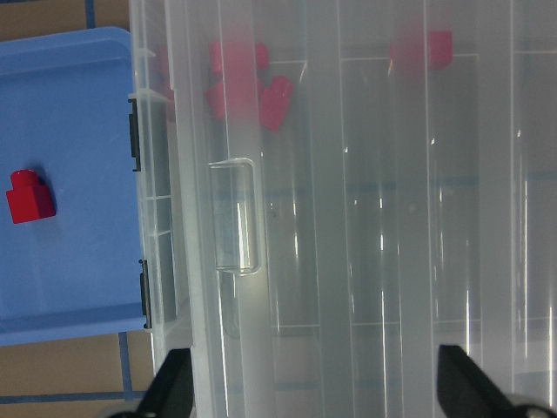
- straight-line distance the spot at (3, 215) to the spot at (38, 246) (millimetres): 54
- straight-line distance the spot at (57, 402) to the spot at (59, 329) (millimetres): 108
- straight-line distance the spot at (21, 310) to the spot at (105, 37) (millimetres): 333
